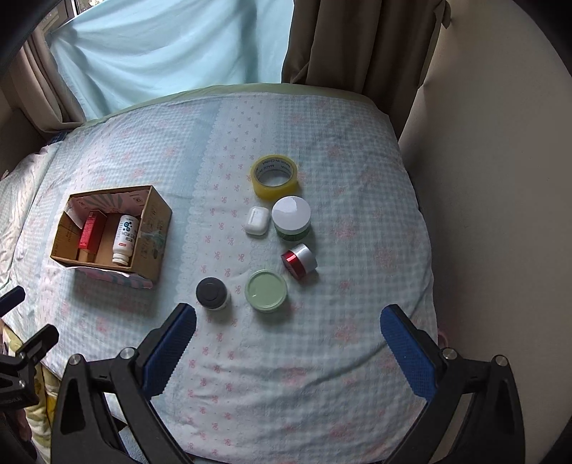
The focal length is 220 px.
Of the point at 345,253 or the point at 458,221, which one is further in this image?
the point at 458,221

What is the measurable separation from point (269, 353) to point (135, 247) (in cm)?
28.7

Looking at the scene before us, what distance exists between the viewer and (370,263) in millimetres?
395

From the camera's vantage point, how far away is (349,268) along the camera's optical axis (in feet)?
1.288

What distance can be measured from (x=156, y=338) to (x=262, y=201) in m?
0.396

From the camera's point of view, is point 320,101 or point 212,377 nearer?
point 212,377

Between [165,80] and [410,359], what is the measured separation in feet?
4.087

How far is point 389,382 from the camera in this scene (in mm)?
307

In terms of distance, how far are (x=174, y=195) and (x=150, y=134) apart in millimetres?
304

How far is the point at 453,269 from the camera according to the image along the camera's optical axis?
0.463 meters

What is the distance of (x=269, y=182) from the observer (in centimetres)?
46.3

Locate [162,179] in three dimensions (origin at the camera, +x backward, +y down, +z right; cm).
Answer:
(-46.7, -16.1, -30.8)

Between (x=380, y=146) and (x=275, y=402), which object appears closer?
(x=275, y=402)

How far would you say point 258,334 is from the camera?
0.351 m

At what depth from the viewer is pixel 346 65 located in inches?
21.77

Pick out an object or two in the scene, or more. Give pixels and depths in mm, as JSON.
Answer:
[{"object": "black-lidded jar", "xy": [211, 293], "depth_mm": 340}, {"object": "red jar", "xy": [300, 261], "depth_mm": 357}, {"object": "white-lidded green jar", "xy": [291, 218], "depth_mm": 376}, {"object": "pale green jar", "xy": [266, 291], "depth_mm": 348}, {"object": "cardboard box", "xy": [157, 221], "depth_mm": 377}, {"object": "white earbud case", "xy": [257, 220], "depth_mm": 414}]

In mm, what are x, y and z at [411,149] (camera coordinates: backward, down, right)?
(-669, -356, 472)

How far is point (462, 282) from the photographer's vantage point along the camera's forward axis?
0.424 m
